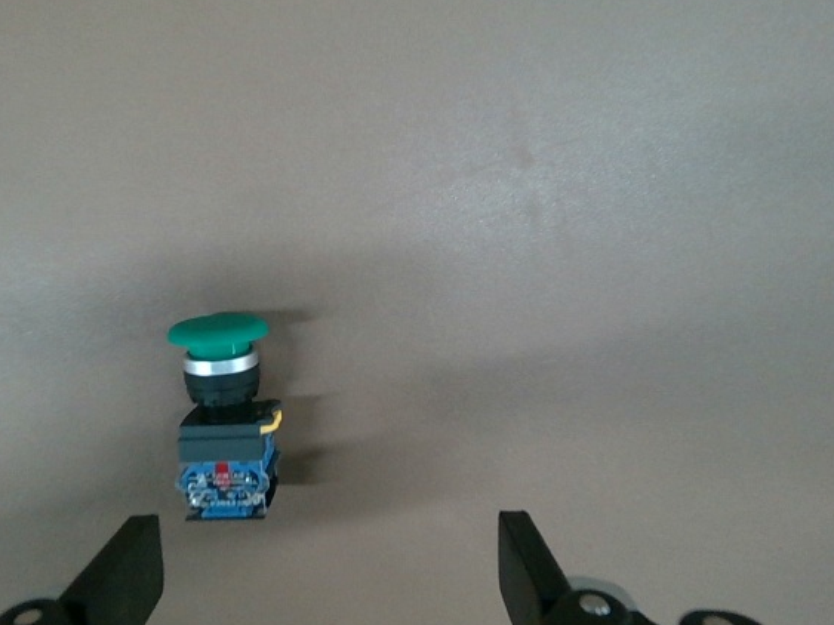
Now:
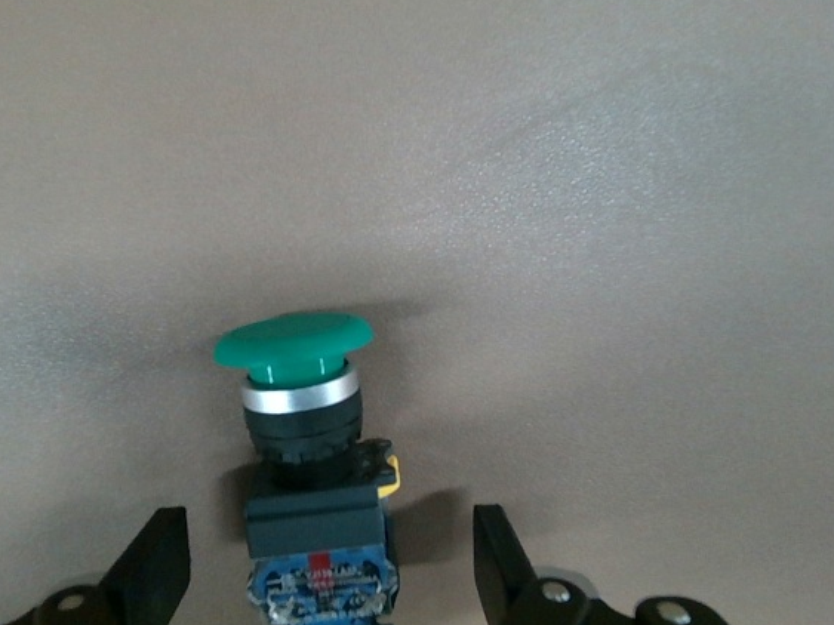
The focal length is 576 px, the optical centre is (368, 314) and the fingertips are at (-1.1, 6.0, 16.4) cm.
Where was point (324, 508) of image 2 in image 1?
[227, 436]
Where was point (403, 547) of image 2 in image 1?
[286, 471]
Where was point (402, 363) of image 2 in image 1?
[293, 351]
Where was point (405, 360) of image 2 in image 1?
[295, 349]
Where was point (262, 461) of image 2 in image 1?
[192, 403]
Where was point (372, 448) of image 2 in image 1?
[267, 404]
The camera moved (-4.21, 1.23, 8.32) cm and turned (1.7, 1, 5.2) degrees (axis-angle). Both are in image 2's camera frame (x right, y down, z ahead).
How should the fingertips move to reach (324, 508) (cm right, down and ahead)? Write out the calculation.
In image 1: (227, 436)
Lens distortion: small
With the camera's turn undone = (227, 436) rotated by (-1.7, -1, -5.2) degrees = (228, 467)
Parallax in x = 228 - 324 = -96 px
Pixels from centre = 228 - 368 = -140 px
Depth = (focal length * move right - pixels from centre * move ahead) / parallax = (576 * (-4.21) - (-140) * 8.32) / (-96) = (-2424.96 - (-1164.8)) / (-96) = -1260.16 / (-96) = 13.1 cm
Right of the camera = (x - centre x) * depth / focal length = (324 - 368) * 13.1 / 576 = -1.0 cm
Down from the camera = (y - centre y) * depth / focal length = (508 - 314) * 13.1 / 576 = 4.4 cm
From the fingertips = (right, down, depth) - fingertips = (-1.0, 4.4, 13.1) - (-1.1, 6.0, 16.4) = (0.1, -1.6, -3.3) cm
If I closed now, would that point be between the fingertips? no
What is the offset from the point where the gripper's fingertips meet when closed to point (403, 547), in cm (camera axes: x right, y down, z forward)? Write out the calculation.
In image 1: (286, 471)
Lens distortion: small
With the camera's turn undone = (286, 471) rotated by (-1.7, -1, -5.2) degrees = (290, 497)
Parallax in x = 290 - 403 = -113 px
Pixels from centre = 290 - 368 = -78 px
Depth = (focal length * move right - pixels from centre * move ahead) / parallax = (576 * (-4.21) - (-78) * 8.32) / (-113) = (-2424.96 - (-648.96)) / (-113) = -1776 / (-113) = 15.7 cm
Right of the camera = (x - centre x) * depth / focal length = (403 - 368) * 15.7 / 576 = 1.0 cm
Down from the camera = (y - centre y) * depth / focal length = (547 - 314) * 15.7 / 576 = 6.4 cm
From the fingertips = (right, down, depth) - fingertips = (1.0, 6.4, 15.7) - (-1.1, 6.0, 16.4) = (2.1, 0.4, -0.7) cm
If I closed now, would that point be between the fingertips? maybe
